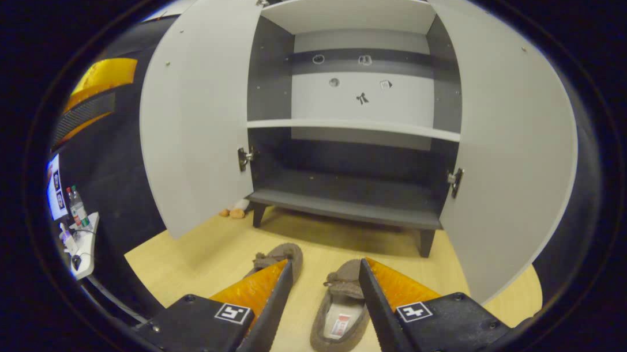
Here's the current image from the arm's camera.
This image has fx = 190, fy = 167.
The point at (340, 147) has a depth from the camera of 62.0cm.
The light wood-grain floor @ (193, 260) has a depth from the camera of 34.9cm.
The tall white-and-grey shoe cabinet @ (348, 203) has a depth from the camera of 40.7cm.
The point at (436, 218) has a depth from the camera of 31.4cm.
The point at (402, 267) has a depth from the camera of 32.6cm.
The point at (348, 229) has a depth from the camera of 49.5cm.
